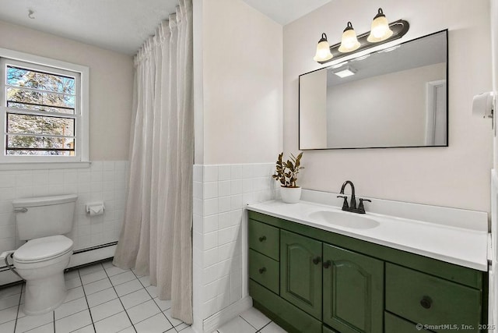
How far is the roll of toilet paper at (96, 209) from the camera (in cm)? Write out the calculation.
Opposite edges: (85, 209), (105, 209)
True span ≈ 22.6 cm
Span in pixels = 105 - 85 = 20 px
Focal length ≈ 220 px
Distance from the camera = focal length * true span / span in pixels = 220 * 22.6 / 20 = 248.6 cm
